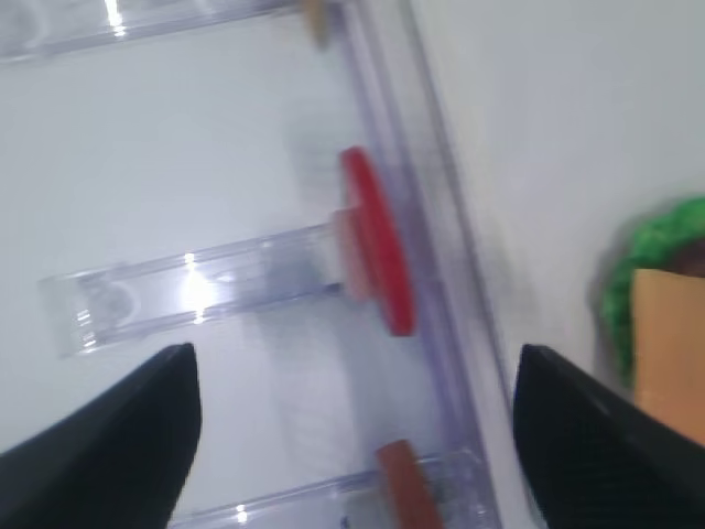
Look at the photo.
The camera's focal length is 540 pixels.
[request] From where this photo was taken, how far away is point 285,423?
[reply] approx. 27.1 cm
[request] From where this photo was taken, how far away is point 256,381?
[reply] approx. 26.8 cm
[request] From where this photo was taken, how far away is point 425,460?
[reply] approx. 27.9 cm
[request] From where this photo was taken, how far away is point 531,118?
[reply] approx. 28.1 cm
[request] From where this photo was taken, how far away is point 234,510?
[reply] approx. 26.9 cm
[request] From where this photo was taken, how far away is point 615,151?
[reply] approx. 28.7 cm
